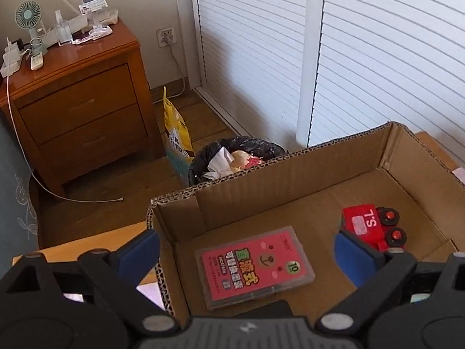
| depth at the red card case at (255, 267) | 232 millimeters. |
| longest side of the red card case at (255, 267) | 87 millimeters. |
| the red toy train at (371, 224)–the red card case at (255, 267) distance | 102 millimeters. |
